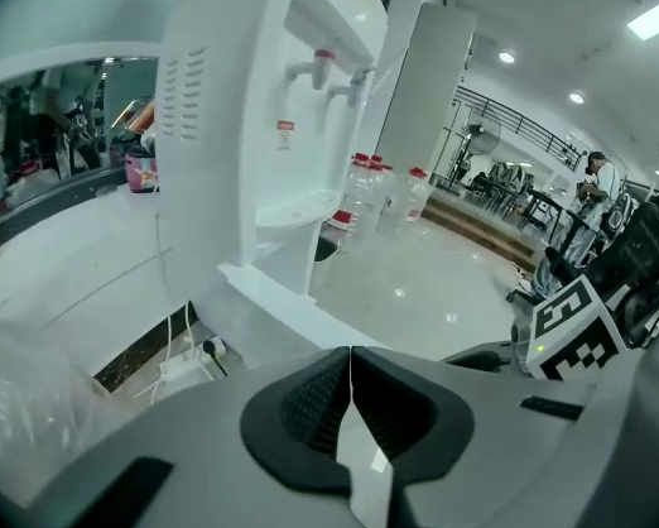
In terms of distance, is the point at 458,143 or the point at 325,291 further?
the point at 458,143

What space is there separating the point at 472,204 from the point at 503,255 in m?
0.95

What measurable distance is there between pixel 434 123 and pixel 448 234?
1.11 m

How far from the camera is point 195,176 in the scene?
219 millimetres

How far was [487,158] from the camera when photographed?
235.6 centimetres

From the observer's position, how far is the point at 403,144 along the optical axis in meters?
1.21

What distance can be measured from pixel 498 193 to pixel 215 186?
3.40m

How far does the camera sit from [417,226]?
1670 mm

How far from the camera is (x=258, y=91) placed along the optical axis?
0.453ft

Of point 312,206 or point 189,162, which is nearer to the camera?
point 189,162

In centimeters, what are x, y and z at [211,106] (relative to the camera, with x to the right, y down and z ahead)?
(-13.3, -17.0, 15.6)

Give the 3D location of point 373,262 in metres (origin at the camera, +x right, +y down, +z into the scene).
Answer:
(0.246, -0.010, 1.058)

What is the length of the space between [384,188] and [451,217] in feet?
4.47

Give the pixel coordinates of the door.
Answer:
[273,298]

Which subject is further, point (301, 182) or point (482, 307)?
point (482, 307)

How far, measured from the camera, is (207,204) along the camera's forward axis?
0.757 ft

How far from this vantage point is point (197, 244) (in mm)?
300

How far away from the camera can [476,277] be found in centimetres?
120.0
